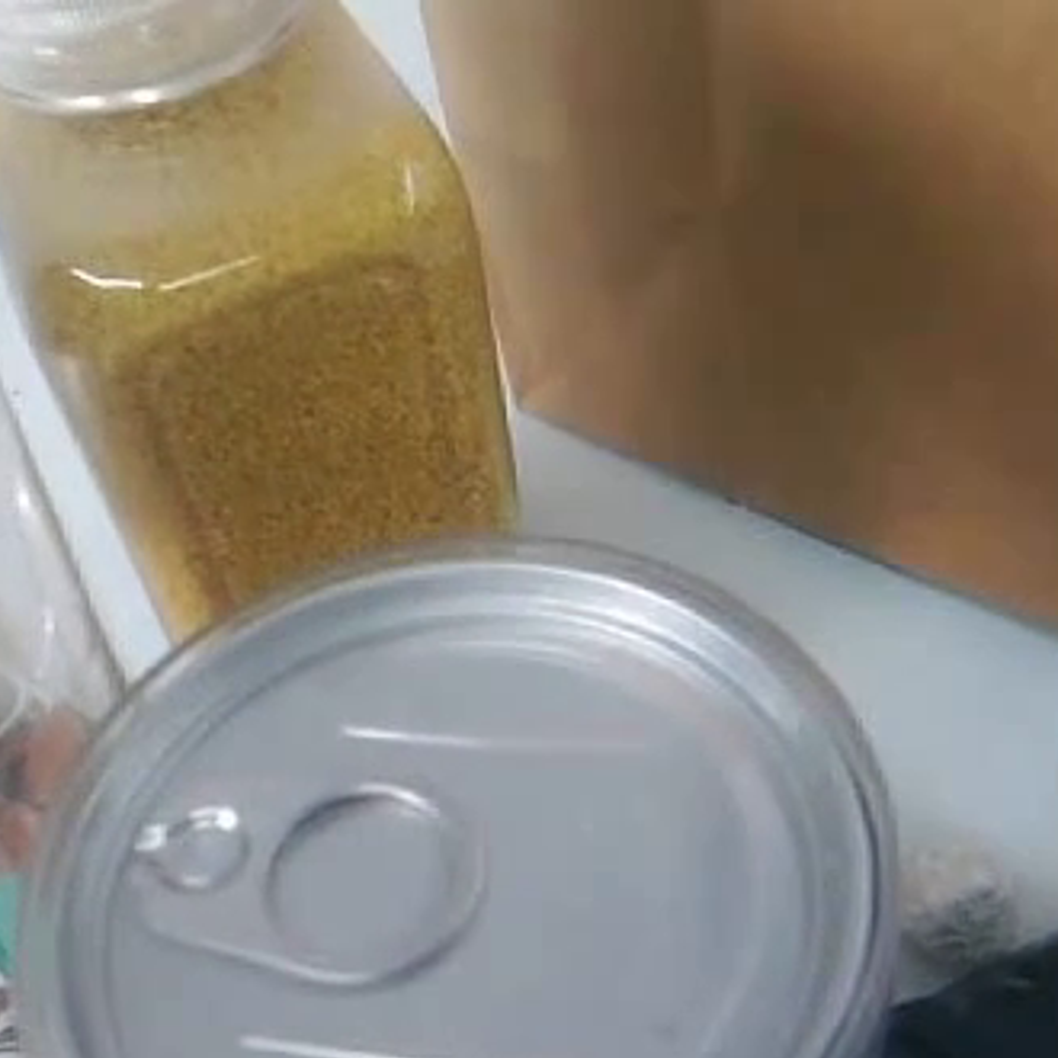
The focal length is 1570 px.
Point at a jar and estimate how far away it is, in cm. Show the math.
Position in the image: (229, 209)
Edge pixels: (32, 331), (460, 187)
Size in the image = √((460 − 32)² + (331 − 187)²) = 452 px
True size ≈ 5.2 cm
Depth = focal length × true size ÷ size in the image = 1570 × 5.2 ÷ 452 = 18.1 cm
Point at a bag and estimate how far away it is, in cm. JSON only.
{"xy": [963, 286], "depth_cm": 23.9}
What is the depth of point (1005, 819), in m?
0.26
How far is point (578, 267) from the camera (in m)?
0.30
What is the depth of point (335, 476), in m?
0.20
